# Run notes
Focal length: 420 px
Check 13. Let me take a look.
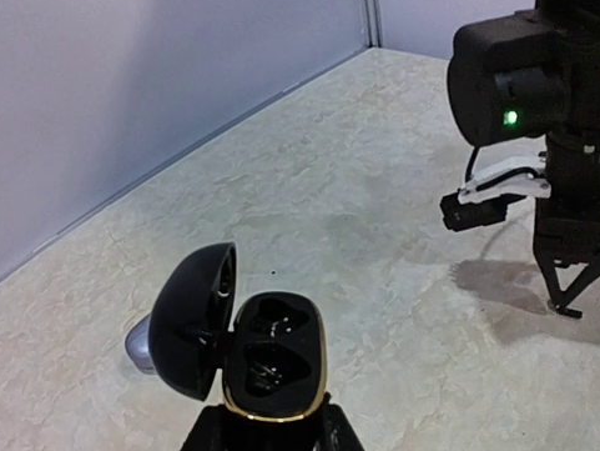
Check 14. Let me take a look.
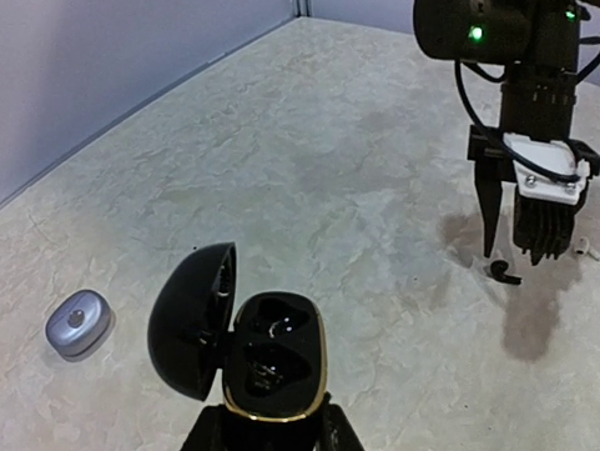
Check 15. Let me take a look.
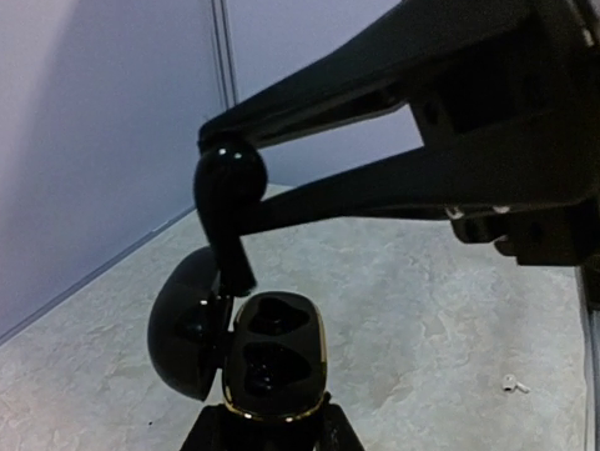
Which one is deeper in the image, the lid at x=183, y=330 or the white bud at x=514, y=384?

The white bud.

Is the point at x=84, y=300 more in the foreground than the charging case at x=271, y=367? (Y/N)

N.

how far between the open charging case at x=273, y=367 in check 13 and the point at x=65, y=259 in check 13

0.496 m.

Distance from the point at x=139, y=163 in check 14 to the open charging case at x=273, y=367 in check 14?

0.472 m.

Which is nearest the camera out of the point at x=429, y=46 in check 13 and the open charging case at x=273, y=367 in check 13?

The open charging case at x=273, y=367 in check 13.

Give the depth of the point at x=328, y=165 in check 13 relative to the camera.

0.552 m.

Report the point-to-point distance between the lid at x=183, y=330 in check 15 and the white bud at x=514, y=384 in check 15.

0.428 m.

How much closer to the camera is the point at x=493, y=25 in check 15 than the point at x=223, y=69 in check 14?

0.602 m.

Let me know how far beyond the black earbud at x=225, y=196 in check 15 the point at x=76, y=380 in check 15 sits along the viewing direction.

0.358 m.

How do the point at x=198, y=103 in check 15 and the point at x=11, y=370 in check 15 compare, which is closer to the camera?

The point at x=11, y=370 in check 15.

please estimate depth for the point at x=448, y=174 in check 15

0.080 m.

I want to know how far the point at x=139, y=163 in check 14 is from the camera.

0.506 m.

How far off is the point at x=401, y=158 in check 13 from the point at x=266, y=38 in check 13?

0.353 m.

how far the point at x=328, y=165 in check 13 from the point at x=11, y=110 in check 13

0.425 m.

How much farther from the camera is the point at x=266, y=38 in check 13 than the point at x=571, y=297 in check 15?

0.209 m.

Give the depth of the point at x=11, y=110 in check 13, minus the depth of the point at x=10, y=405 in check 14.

0.158 m.

